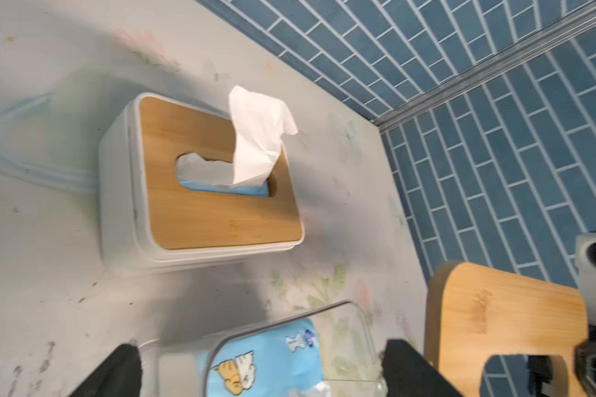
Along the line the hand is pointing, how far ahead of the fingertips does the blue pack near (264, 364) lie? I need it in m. 0.084 metres
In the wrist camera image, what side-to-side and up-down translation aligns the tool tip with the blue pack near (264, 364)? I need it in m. right 0.002 metres, down 0.139 metres
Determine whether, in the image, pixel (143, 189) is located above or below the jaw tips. above
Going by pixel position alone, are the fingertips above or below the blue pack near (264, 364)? above
